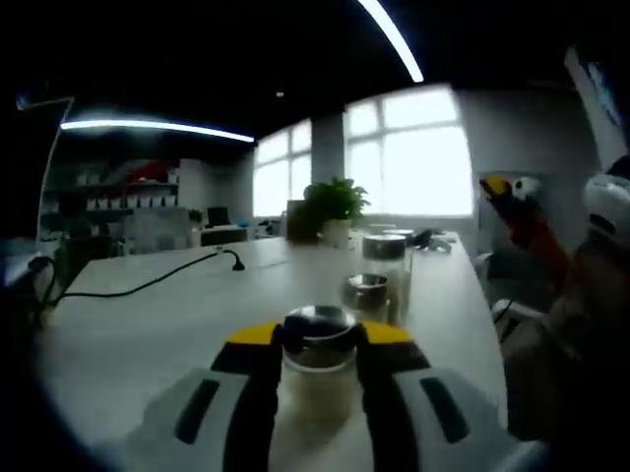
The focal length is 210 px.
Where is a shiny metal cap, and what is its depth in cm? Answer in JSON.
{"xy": [379, 246], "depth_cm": 23.3}
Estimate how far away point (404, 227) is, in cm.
253.4
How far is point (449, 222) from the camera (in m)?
2.139
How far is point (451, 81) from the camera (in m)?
1.789
